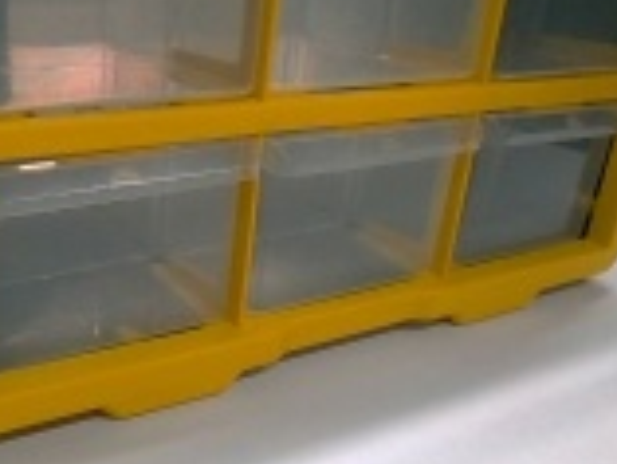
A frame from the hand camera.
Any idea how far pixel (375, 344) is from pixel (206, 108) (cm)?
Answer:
About 16.0 cm
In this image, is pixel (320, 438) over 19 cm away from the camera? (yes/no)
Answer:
Yes
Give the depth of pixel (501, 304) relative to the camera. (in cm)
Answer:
About 45.2 cm
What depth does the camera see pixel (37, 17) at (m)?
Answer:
About 0.251 m
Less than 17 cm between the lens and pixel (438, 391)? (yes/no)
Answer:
No
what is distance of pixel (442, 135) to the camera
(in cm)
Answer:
About 38.5 cm
